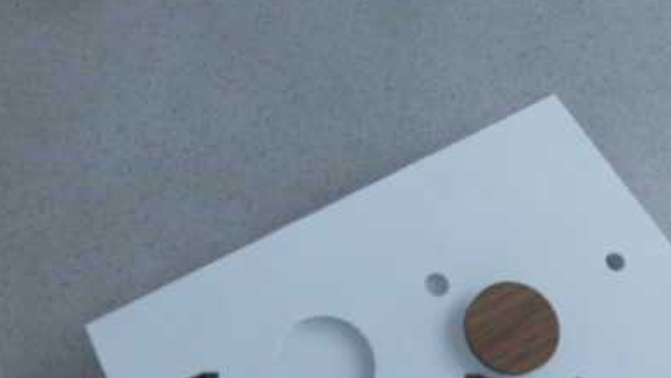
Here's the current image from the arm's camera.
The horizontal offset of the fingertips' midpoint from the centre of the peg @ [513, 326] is 2.7 inches.
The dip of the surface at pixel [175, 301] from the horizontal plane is 0°.
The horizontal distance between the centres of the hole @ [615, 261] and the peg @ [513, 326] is 2.0 inches.
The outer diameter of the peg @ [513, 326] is 1.3 inches.
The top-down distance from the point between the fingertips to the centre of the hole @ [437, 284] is 2.3 inches.
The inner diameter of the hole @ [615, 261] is 0.3 inches.
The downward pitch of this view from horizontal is 65°.
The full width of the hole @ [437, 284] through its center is 0.3 inches.
